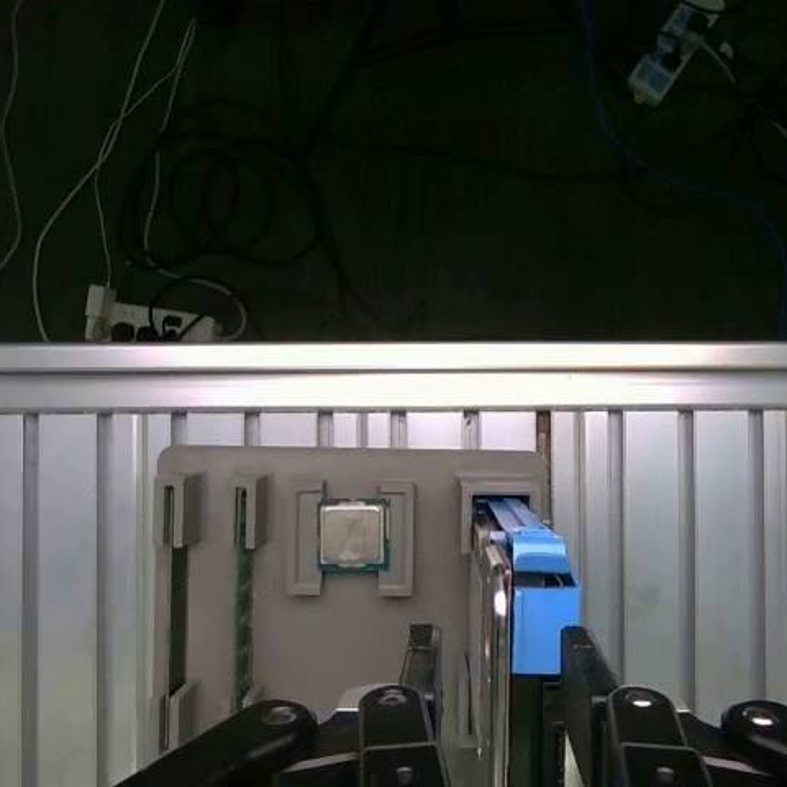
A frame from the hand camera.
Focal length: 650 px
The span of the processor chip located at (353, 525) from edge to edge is 3.3 cm.
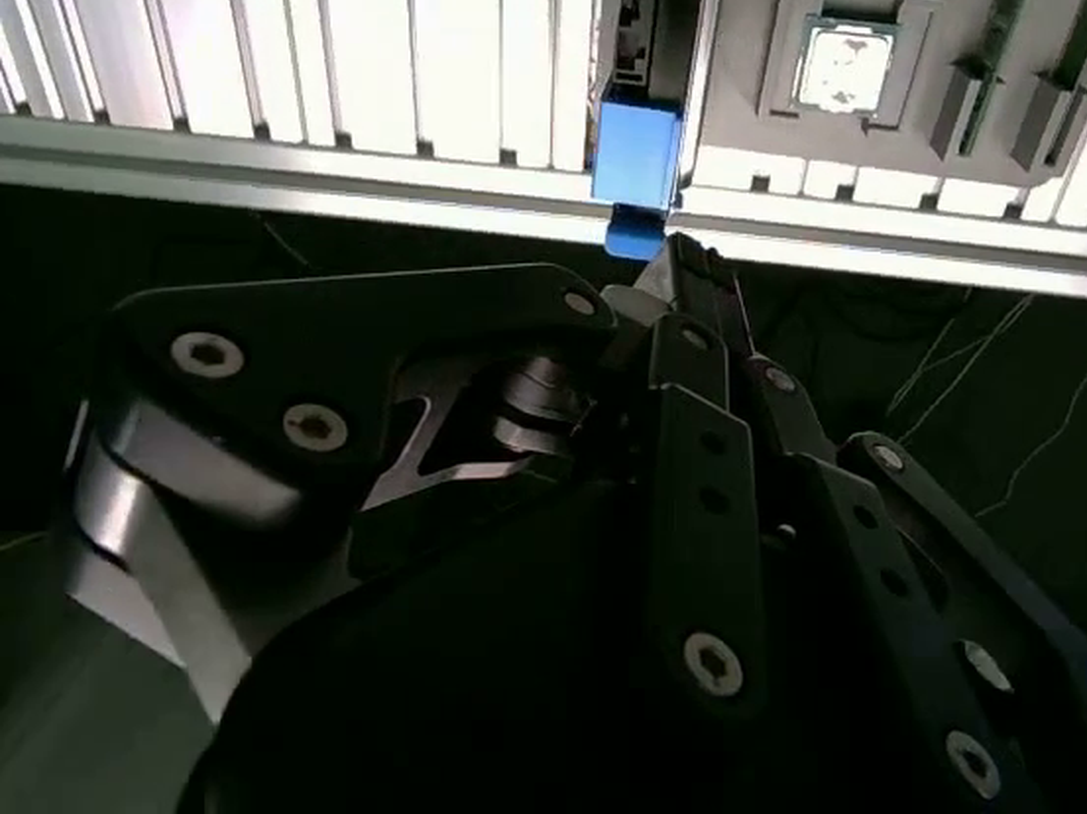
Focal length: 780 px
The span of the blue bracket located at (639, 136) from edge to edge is 2.1 cm.
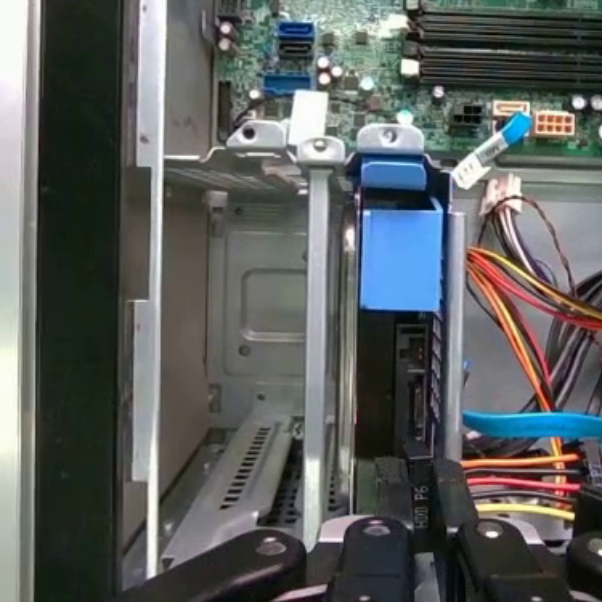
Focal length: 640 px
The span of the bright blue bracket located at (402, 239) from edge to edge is 2.1 cm.
